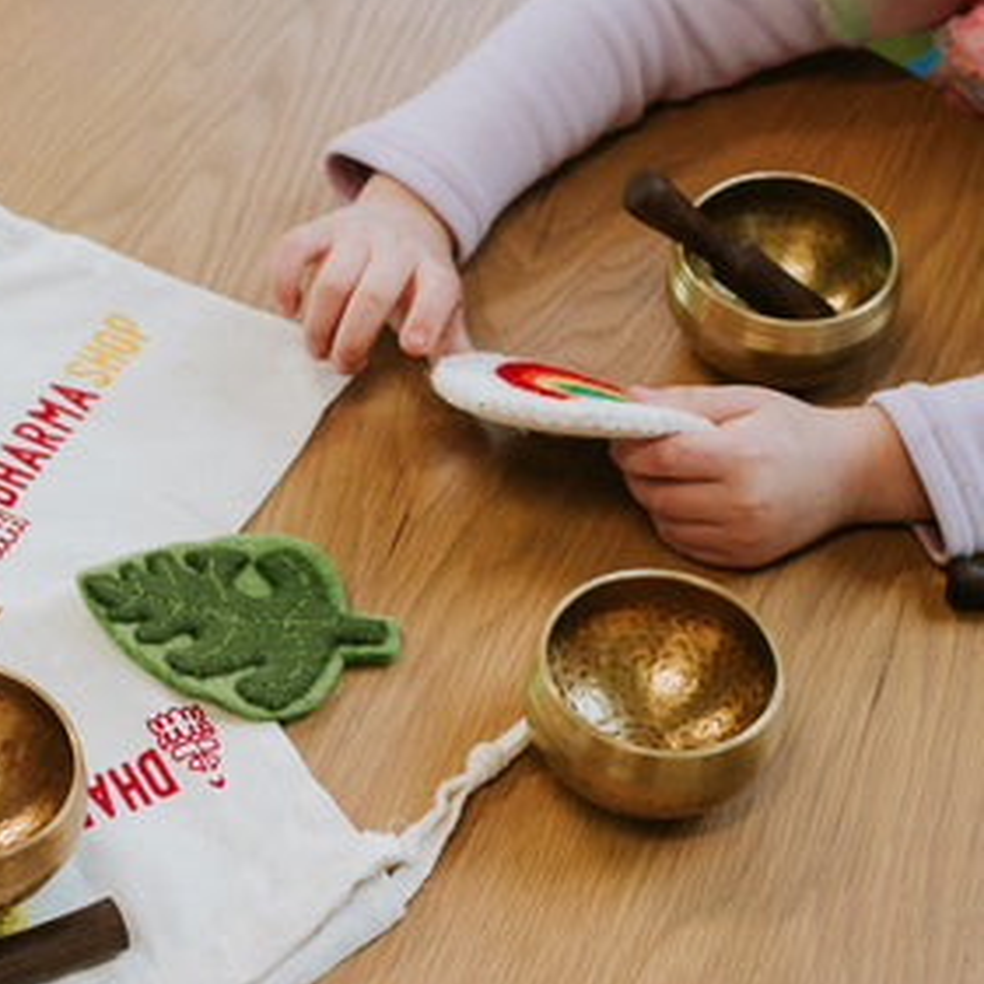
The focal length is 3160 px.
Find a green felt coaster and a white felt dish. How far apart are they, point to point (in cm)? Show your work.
Green felt coaster: pixel (239, 621), depth ≈ 108.8 cm
White felt dish: pixel (551, 400), depth ≈ 108.9 cm
Gap across the image ≈ 13.2 cm
Depth gap = 108.9 - 108.8 = 0.1 cm
Total distance = sqrt(gap across the image^2 + depth gap^2) = sqrt(13.2^2 + 0.1^2) = 13.2 cm
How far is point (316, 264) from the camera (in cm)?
119.7
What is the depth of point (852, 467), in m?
1.13
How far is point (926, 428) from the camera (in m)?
1.13
